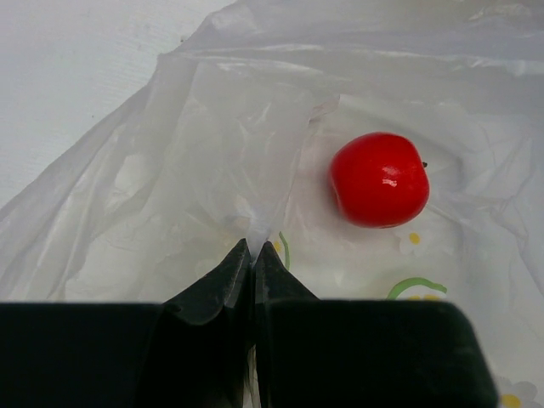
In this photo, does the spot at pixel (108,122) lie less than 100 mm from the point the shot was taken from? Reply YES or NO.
NO
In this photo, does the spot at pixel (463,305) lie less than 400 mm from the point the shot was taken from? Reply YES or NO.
YES
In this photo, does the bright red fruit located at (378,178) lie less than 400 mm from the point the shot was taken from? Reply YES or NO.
YES
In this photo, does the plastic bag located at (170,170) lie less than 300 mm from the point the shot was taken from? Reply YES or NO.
YES
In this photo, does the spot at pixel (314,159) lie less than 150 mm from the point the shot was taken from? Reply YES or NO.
NO
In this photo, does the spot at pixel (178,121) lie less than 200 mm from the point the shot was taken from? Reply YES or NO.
NO
